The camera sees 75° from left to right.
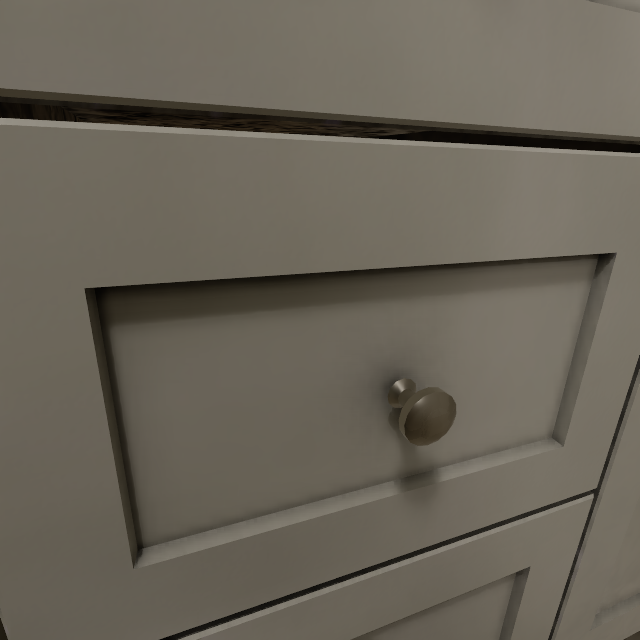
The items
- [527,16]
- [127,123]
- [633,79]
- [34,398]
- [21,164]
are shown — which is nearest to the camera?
[21,164]

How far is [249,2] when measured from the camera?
0.140m

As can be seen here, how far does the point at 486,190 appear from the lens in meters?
0.201

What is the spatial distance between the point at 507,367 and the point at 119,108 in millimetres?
244

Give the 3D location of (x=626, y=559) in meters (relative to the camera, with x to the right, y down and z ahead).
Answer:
(0.310, 0.243, 0.423)

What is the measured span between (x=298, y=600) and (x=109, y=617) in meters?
0.104

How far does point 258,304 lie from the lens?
18.7cm

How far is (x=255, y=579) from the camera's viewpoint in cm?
23.1

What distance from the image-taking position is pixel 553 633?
1.319 feet

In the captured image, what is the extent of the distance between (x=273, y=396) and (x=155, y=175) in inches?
4.41

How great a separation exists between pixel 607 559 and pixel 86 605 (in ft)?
1.409

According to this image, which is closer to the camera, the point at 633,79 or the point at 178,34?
the point at 178,34

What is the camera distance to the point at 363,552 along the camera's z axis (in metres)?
0.257

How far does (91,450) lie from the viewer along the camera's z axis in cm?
17.2

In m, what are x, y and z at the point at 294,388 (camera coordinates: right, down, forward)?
(-0.013, 0.034, 0.209)

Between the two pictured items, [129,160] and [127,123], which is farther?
[127,123]

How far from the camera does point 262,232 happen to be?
16.8cm

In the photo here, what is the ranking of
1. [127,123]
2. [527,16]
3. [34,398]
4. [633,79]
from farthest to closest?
[127,123] > [633,79] > [527,16] > [34,398]

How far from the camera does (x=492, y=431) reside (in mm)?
277

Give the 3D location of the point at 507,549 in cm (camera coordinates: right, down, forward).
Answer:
(14.2, 17.4, 31.7)

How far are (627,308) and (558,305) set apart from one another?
0.173ft

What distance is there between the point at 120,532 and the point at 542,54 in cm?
28.8

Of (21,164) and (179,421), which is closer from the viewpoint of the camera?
(21,164)
